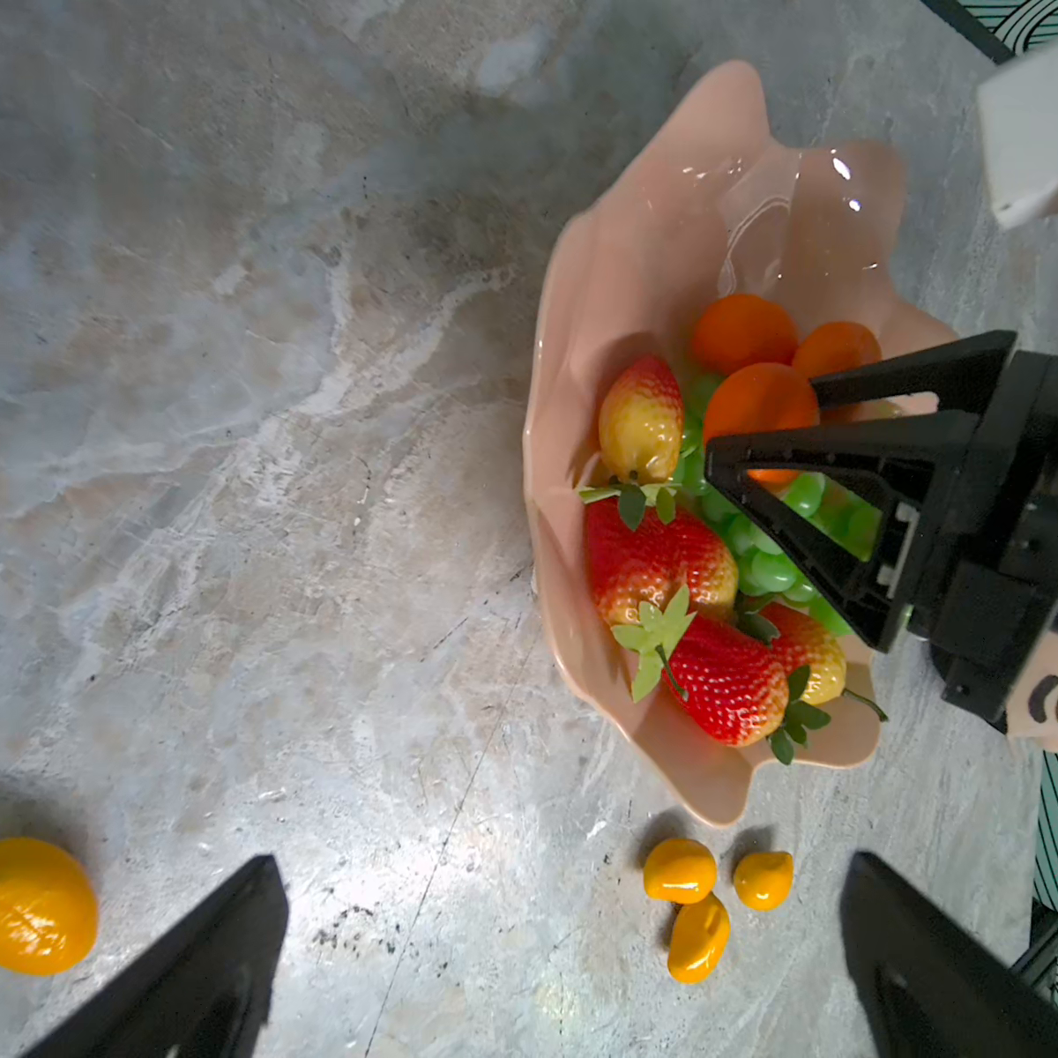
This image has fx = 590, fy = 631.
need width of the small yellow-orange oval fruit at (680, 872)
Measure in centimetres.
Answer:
Looks like 3.5cm.
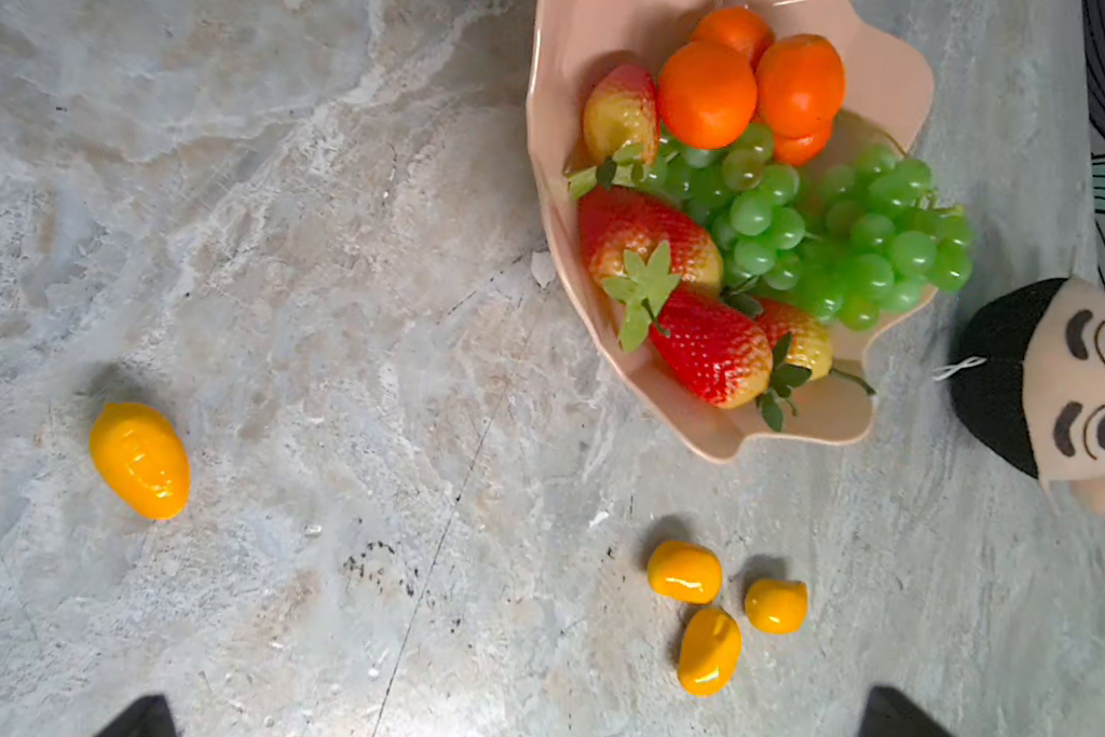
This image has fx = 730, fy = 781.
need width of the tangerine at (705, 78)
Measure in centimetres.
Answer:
Looks like 4.2cm.
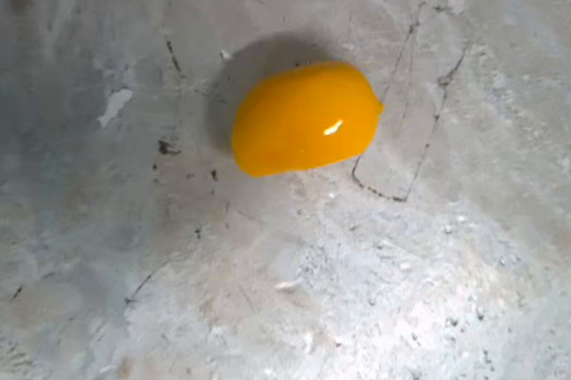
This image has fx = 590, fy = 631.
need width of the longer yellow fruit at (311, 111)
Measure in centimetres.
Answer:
Looks like 2.4cm.
